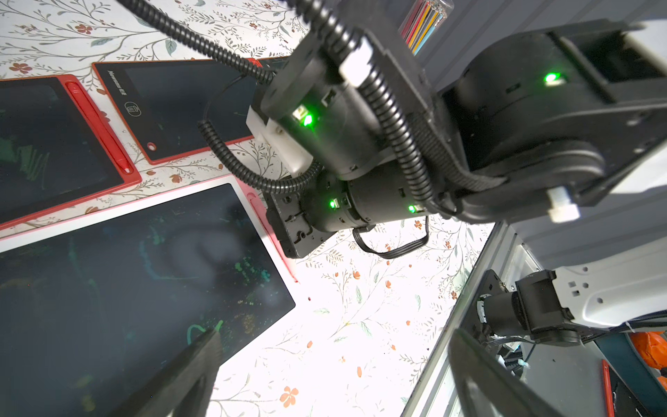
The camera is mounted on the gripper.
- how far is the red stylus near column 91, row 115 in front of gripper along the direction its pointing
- 20.3 centimeters
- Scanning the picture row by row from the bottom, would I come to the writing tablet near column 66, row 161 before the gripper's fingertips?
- no
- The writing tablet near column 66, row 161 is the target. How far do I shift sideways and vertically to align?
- left 25.7 centimeters, up 2.4 centimeters
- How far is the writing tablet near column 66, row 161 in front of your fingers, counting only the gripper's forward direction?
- 15.7 centimeters
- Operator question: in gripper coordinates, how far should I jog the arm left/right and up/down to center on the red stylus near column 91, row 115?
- left 25.9 centimeters, up 5.9 centimeters
